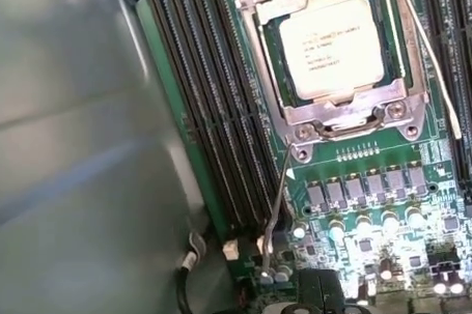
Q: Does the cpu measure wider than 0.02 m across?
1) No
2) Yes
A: 2
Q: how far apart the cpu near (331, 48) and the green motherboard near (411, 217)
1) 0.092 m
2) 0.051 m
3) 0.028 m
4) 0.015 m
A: 1
